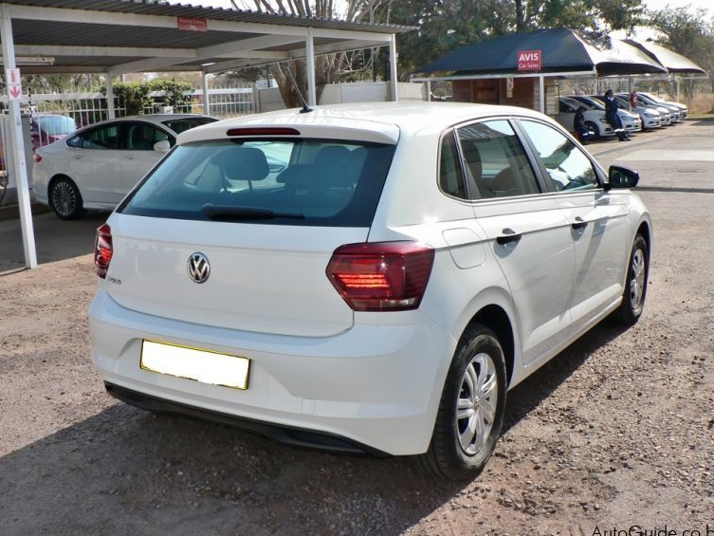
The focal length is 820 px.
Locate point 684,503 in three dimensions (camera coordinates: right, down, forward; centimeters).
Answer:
(137, 98, 344)

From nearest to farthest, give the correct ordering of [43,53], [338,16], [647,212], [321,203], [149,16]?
1. [321,203]
2. [647,212]
3. [149,16]
4. [43,53]
5. [338,16]

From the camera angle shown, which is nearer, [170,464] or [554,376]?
[170,464]

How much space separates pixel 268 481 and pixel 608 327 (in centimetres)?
323

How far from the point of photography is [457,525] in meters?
3.33

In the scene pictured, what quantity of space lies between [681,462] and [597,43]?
107 ft

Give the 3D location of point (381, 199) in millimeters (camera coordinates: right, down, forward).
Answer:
(98, -271, 3264)

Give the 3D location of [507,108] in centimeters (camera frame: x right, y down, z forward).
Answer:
(84, -89, 456)

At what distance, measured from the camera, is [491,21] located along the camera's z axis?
38550 mm

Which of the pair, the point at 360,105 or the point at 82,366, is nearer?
the point at 360,105

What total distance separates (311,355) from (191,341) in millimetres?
579

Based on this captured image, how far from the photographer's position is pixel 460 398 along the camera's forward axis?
355 centimetres

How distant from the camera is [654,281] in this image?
7445 mm

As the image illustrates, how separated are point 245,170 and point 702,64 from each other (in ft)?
200

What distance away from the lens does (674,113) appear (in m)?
36.3

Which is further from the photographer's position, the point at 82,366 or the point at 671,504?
the point at 82,366

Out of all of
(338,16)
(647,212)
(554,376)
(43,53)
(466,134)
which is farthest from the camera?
(338,16)

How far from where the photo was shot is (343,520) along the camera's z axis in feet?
11.1

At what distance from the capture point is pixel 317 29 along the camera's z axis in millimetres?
14203

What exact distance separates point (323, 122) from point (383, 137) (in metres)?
0.32

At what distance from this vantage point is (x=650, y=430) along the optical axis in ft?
13.7

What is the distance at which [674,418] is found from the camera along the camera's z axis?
4312mm

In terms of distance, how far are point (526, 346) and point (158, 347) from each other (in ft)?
5.81
